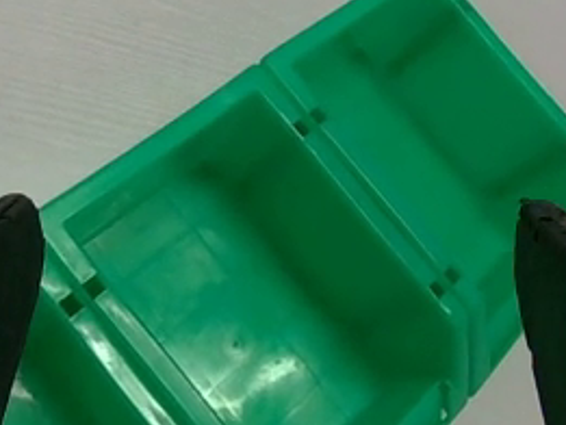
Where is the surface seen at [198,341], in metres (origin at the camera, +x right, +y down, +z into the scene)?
(-0.038, 0.057, 0.394)

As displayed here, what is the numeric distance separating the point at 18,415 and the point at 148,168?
0.115 m

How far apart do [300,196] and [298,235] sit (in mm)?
28

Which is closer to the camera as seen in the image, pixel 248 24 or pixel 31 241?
pixel 31 241

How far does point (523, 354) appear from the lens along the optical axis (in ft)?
1.507

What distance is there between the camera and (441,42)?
0.434 m

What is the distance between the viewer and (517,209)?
46.4cm

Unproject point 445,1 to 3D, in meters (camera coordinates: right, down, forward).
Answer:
(0.082, -0.106, 0.419)

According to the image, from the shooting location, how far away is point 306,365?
1.342ft

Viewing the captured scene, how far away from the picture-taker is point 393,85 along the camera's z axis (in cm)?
47.2

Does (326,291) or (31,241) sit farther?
(326,291)

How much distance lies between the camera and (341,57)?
0.405 meters

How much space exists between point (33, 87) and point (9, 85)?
11 mm

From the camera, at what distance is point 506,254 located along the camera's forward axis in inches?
18.18

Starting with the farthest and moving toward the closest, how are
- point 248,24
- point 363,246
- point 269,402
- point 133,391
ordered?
point 248,24 > point 269,402 > point 363,246 > point 133,391

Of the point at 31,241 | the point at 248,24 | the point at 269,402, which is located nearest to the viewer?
the point at 31,241

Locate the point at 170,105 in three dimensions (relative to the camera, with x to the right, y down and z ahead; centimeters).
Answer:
(-5.7, -5.5, 43.0)

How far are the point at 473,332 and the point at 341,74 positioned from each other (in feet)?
0.468

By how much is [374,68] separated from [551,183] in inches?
4.37

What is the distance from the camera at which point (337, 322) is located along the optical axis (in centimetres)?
41.7

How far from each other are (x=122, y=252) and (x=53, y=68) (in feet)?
0.322

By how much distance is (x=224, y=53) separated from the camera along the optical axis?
451mm

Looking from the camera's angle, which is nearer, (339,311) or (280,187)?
(280,187)
